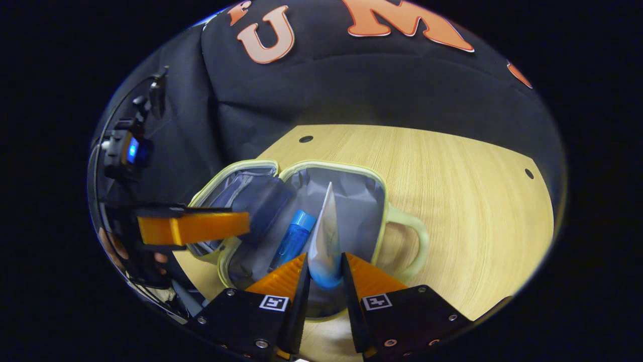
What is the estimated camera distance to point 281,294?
0.240 ft

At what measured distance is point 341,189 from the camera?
33.3 cm

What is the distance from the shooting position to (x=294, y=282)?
0.299ft

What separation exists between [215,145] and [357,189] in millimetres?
789

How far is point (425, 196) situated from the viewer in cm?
29.2

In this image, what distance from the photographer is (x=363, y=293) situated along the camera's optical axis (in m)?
0.073

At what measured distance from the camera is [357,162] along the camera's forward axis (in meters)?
0.417

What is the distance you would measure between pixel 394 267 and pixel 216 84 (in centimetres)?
106.3

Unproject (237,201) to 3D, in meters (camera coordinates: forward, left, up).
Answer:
(0.329, 0.199, -0.041)

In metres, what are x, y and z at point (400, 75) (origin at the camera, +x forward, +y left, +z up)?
(0.317, -0.215, 0.356)

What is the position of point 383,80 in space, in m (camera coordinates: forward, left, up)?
(0.358, -0.171, 0.352)

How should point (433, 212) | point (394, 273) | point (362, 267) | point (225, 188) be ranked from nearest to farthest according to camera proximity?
point (362, 267) → point (394, 273) → point (433, 212) → point (225, 188)

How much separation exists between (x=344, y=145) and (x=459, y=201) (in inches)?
14.66

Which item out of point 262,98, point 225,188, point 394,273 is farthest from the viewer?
point 262,98

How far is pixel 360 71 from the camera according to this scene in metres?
0.357

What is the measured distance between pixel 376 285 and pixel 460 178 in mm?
381

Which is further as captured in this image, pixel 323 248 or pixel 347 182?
pixel 347 182

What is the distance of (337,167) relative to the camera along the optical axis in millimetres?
311

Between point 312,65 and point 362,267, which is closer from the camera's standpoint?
point 362,267

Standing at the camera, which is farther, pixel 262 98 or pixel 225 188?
pixel 262 98

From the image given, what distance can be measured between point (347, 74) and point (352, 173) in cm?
37.1

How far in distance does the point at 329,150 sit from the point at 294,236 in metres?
0.329

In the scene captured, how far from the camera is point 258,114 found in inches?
25.95
